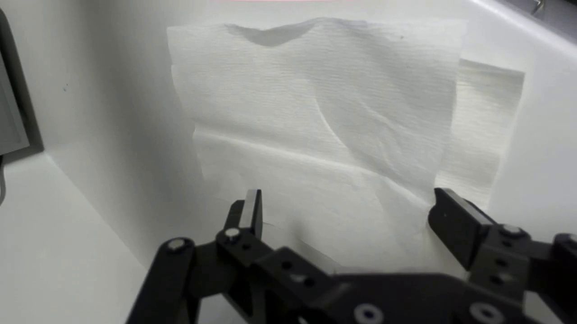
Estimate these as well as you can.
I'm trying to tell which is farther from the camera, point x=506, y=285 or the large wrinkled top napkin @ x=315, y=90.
the large wrinkled top napkin @ x=315, y=90
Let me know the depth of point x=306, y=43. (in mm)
176 mm
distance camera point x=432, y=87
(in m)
0.143 m
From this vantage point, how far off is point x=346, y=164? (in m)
0.196 m
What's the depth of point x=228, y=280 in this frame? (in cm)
10.8 cm
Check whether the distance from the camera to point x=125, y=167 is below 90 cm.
yes
